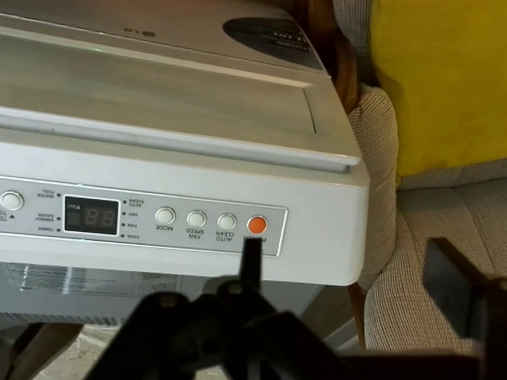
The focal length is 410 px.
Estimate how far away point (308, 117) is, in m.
0.400
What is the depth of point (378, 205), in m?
0.658
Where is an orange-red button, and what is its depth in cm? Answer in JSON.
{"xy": [256, 223], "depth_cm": 36.1}
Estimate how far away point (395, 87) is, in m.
0.623
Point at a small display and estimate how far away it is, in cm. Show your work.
Pixel: (90, 213)
Opposite edges: (64, 213), (118, 218)
Size in pixels = sqrt((118 - 64)**2 + (218 - 213)**2) = 54 px
True size ~ 4.1 cm
Distance from the camera = focal length * true size / size in pixels = 410 * 4.1 / 54 = 31.1 cm
